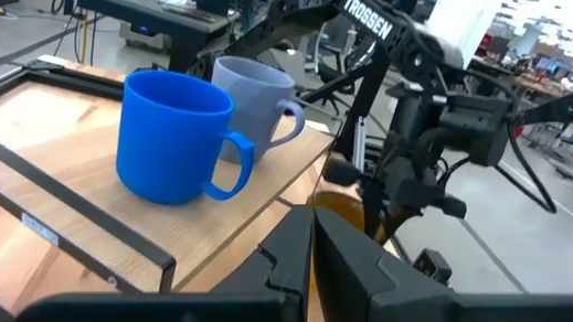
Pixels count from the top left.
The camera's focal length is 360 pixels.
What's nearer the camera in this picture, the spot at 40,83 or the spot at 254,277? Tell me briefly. Going with the spot at 254,277.
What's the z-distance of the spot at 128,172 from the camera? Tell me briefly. Maybe 0.292m.
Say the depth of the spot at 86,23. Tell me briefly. 1.247m or so.
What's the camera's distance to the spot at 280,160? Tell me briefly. 0.452m.
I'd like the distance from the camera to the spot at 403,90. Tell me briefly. Approximately 0.449m.
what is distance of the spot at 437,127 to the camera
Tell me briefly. The camera is 0.424m from the spot at 437,127.
